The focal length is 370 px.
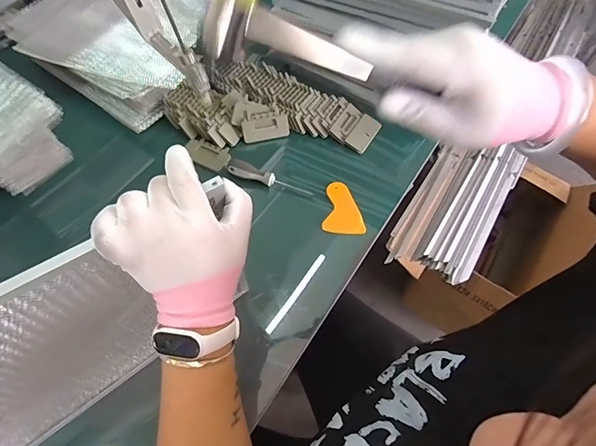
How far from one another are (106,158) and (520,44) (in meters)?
1.258

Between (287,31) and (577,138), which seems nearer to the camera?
(577,138)

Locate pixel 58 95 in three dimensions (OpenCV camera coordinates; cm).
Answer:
(-46.4, -24.6, 73.5)

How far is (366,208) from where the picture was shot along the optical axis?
101.0 centimetres

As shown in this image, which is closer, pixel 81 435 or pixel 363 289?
pixel 81 435

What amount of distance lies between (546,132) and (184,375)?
0.347 meters

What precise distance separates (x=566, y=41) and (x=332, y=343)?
44.86 inches

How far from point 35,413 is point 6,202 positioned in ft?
1.249

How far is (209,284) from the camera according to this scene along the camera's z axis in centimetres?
31.2

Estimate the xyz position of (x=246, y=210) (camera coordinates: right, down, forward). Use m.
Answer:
(-0.046, -0.011, 0.332)

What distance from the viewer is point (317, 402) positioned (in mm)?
690

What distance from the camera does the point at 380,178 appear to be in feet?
2.966

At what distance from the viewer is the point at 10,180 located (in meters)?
0.593

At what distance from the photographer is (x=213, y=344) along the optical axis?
30.7 centimetres

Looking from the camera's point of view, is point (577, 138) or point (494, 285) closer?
point (577, 138)

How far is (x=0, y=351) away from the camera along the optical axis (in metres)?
0.310

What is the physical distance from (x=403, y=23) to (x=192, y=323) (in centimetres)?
54.2

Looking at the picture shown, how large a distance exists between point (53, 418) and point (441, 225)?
0.688m

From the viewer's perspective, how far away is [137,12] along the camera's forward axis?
29.9 centimetres

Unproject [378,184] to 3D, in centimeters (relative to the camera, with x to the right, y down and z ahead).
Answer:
(20.1, -9.4, 92.6)

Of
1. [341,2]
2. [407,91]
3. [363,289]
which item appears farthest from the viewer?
[363,289]

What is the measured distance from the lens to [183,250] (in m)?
0.284

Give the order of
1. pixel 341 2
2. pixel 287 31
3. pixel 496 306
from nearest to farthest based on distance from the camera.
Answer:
pixel 341 2
pixel 287 31
pixel 496 306
